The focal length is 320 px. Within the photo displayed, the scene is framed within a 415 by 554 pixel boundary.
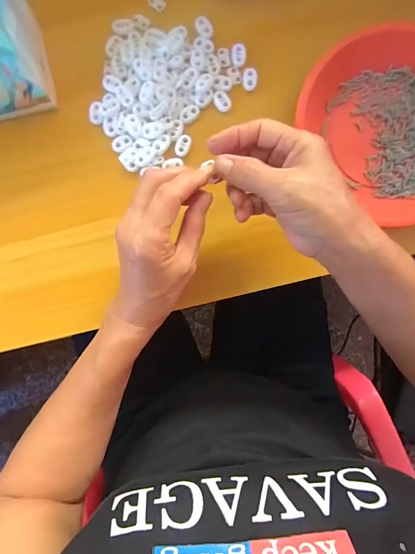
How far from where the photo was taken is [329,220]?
0.235 meters

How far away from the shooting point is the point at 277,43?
1.224 ft

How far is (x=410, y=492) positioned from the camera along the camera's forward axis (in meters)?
0.195

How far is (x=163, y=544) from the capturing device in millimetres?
178

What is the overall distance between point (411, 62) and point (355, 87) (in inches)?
2.22

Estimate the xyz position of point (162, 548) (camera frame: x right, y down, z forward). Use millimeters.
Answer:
(-26, 153, 175)

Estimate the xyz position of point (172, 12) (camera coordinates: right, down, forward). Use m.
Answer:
(-0.038, -0.280, 0.343)

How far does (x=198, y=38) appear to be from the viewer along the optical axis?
33.8cm

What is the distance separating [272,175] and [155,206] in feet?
0.291

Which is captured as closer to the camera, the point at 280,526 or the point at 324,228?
the point at 280,526

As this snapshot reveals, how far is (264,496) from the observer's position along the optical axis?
201 millimetres

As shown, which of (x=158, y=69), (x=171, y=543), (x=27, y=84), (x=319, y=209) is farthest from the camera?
(x=158, y=69)

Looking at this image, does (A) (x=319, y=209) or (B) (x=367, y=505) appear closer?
(B) (x=367, y=505)

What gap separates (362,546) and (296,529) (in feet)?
0.111

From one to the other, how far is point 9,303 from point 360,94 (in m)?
0.442

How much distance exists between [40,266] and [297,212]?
0.274 meters

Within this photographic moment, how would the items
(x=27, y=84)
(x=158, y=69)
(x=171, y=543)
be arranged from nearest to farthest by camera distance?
(x=171, y=543) < (x=27, y=84) < (x=158, y=69)

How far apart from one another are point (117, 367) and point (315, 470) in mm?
175

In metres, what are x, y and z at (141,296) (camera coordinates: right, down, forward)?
(-0.055, 0.017, 0.263)

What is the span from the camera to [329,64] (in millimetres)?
329

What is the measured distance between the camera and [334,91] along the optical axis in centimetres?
34.9

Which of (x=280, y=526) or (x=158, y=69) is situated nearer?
(x=280, y=526)

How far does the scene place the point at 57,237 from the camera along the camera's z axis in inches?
13.42
